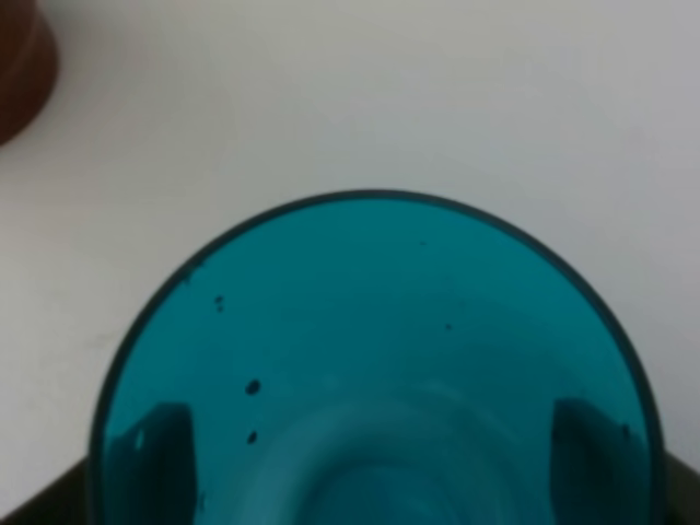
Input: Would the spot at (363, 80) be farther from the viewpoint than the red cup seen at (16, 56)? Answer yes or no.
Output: yes
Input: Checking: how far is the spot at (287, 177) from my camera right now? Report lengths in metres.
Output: 0.208
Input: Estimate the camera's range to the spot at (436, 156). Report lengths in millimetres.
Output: 212
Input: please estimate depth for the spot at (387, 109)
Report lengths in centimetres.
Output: 21.7
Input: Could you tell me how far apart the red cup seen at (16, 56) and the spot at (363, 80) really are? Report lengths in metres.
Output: 0.103
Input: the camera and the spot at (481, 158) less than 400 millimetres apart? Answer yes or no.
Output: yes
